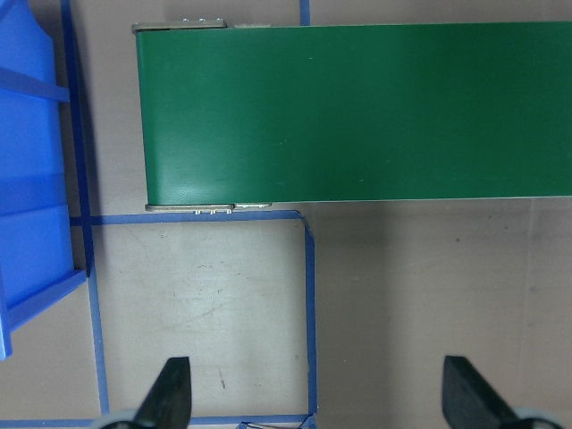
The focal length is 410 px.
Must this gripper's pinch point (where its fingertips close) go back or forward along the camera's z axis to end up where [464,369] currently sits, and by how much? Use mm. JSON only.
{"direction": "back", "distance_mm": 27}

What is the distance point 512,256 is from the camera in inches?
17.77

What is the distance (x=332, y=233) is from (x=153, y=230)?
19.4cm

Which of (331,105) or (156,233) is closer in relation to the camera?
(331,105)

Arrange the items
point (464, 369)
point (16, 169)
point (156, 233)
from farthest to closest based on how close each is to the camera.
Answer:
point (156, 233), point (16, 169), point (464, 369)

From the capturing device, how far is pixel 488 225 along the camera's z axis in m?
0.45

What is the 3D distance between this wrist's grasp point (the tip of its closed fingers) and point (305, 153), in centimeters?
23.6

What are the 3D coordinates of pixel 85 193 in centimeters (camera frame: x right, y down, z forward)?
(-21.6, -2.4, 44.1)

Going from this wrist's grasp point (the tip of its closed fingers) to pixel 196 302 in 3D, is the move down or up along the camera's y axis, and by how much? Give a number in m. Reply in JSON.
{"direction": "down", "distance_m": 0.038}

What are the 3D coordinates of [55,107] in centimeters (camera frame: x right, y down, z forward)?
(-23.4, -10.9, 41.6)

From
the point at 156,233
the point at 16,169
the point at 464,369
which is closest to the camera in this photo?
the point at 464,369

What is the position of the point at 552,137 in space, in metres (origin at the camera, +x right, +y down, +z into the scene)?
(0.234, -0.070, 0.366)

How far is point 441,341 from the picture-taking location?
0.47 m

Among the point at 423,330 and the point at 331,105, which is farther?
the point at 423,330

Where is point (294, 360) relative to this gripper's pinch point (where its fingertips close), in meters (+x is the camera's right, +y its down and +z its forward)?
(-0.005, 0.106, 0.310)

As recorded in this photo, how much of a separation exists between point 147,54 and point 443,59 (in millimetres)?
253

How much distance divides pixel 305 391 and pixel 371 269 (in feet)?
0.53

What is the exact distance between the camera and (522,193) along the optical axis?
37.3cm

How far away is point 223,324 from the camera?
1.522 ft

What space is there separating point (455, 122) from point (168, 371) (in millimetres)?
325

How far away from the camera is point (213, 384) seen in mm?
474

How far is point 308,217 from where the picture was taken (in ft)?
1.46

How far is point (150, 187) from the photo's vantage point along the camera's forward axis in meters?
0.37

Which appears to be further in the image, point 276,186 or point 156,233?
point 156,233

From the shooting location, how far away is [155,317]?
0.46 meters

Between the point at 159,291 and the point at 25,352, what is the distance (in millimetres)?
171

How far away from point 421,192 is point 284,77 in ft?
0.52
